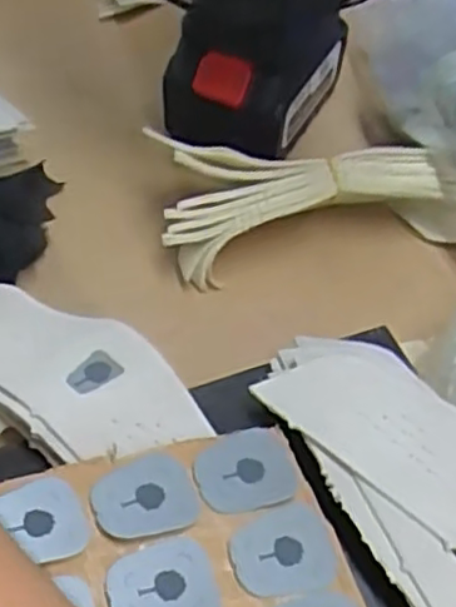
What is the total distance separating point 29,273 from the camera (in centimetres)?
42.7

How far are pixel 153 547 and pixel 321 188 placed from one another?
22.1cm

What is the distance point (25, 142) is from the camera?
47.9 cm

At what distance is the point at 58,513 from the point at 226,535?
6.4 centimetres

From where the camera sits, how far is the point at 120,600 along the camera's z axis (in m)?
0.27

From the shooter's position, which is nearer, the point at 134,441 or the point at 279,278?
the point at 134,441

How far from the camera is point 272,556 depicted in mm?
290

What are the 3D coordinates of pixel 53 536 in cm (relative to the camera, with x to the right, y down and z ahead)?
(-6.5, 8.6, 28.6)

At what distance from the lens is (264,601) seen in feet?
0.92

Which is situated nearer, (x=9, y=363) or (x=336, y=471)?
(x=336, y=471)

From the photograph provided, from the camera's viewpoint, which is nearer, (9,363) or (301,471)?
(301,471)

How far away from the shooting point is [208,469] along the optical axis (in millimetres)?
311

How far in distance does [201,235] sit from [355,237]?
0.09 metres

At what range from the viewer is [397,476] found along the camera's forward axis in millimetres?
312

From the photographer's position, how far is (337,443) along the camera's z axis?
323mm

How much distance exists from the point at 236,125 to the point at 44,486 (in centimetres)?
25.0

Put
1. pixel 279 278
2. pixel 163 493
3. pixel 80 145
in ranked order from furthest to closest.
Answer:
1. pixel 80 145
2. pixel 279 278
3. pixel 163 493

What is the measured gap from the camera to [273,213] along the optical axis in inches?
16.61

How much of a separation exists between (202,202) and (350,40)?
0.19 metres

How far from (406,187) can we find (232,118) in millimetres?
105

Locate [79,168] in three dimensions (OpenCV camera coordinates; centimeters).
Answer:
(-8.6, -7.7, 47.8)

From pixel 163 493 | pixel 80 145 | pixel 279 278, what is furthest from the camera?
pixel 80 145

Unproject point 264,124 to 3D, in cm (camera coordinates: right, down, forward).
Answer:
(2.1, -9.8, 46.3)
